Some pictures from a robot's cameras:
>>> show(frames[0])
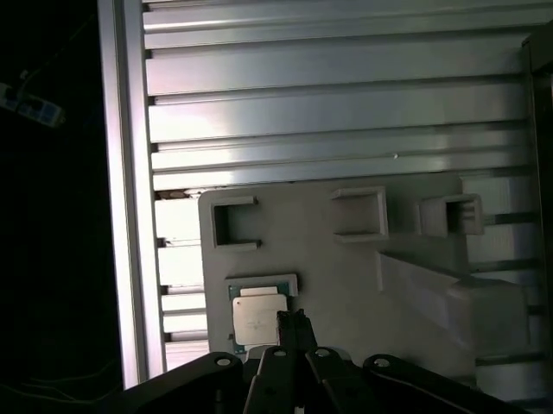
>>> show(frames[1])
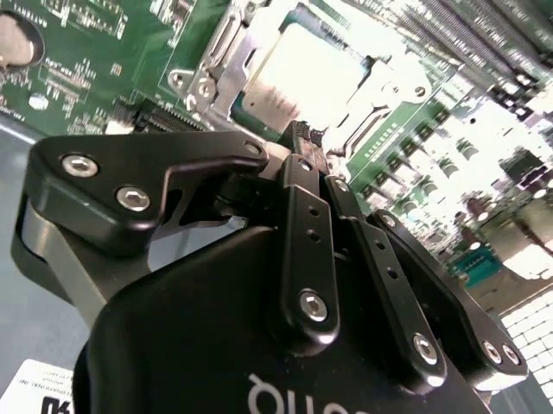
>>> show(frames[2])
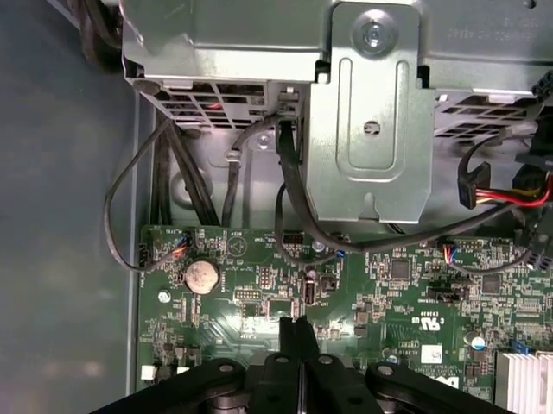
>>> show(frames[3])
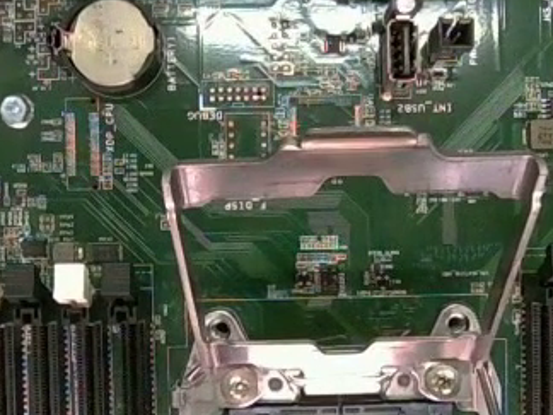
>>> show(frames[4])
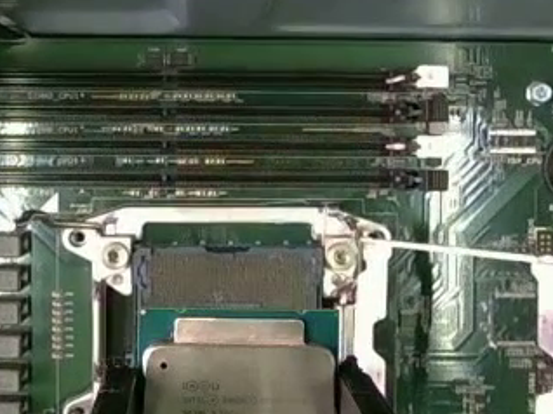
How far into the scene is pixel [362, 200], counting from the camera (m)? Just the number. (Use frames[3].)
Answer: 0.162
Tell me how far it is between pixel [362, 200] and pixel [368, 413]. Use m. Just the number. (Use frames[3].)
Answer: 0.050
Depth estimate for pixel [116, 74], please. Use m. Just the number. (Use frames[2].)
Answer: 0.180
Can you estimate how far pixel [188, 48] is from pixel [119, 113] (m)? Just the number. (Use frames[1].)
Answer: 0.042
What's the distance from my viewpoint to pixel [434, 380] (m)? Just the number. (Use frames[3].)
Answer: 0.152
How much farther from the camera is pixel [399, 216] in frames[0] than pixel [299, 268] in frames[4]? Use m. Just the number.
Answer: 0.062
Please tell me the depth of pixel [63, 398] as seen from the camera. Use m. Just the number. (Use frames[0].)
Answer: 1.118
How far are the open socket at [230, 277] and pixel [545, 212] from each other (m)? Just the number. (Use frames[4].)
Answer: 0.103
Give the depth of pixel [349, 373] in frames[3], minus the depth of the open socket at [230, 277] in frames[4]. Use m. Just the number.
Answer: -0.062
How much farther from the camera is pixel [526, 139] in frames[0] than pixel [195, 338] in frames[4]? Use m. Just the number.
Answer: 0.131
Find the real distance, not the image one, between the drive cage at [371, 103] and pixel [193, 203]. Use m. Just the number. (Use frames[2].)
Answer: 0.134
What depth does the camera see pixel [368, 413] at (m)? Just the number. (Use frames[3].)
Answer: 0.153
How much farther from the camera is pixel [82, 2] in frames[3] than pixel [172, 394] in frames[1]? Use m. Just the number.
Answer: 0.117
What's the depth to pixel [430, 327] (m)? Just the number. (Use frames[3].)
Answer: 0.159
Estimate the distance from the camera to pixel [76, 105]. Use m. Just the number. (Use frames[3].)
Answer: 0.166
